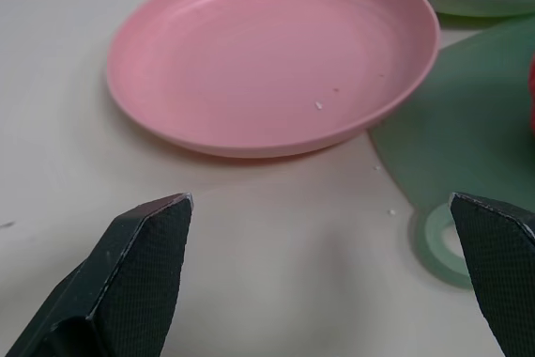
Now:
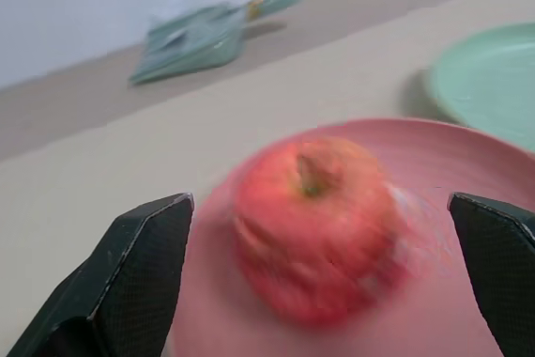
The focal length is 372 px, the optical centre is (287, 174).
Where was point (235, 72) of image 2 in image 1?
out of view
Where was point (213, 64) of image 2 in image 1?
out of view
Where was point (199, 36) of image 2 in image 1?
out of view
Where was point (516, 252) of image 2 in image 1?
on the gripper
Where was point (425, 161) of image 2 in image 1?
[340, 2]
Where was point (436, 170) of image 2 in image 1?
[347, 9]
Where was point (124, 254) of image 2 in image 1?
on the gripper
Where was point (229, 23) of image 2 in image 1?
out of view
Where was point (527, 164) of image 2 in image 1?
out of view
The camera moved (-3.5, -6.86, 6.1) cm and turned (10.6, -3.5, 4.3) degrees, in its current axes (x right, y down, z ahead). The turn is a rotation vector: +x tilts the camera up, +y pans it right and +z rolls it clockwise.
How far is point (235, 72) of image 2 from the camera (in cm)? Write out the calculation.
Same point in image 1: out of view, so can't triangulate
Estimated depth ≈ 38.8 cm
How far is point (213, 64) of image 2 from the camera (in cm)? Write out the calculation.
Same point in image 1: out of view, so can't triangulate
Estimated depth ≈ 40.8 cm
